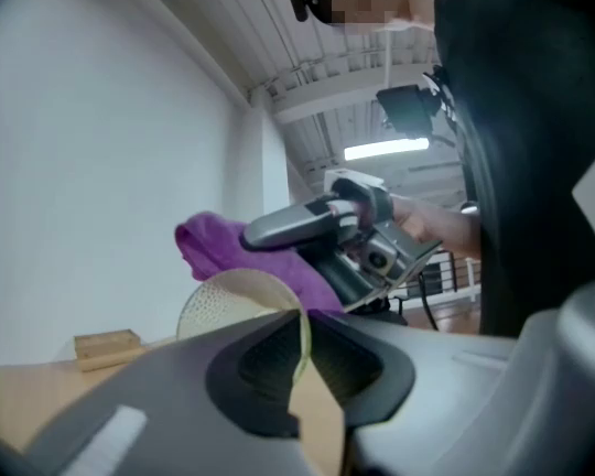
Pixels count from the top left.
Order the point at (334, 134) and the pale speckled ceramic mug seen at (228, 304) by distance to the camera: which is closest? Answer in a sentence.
Of the two, the point at (334, 134) and the pale speckled ceramic mug seen at (228, 304), the one nearest the camera is the pale speckled ceramic mug seen at (228, 304).

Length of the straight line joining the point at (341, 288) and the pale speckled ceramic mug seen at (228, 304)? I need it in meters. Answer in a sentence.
The vector from the point at (341, 288) to the pale speckled ceramic mug seen at (228, 304) has a length of 0.09 m.

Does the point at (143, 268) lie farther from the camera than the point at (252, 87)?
Nope.

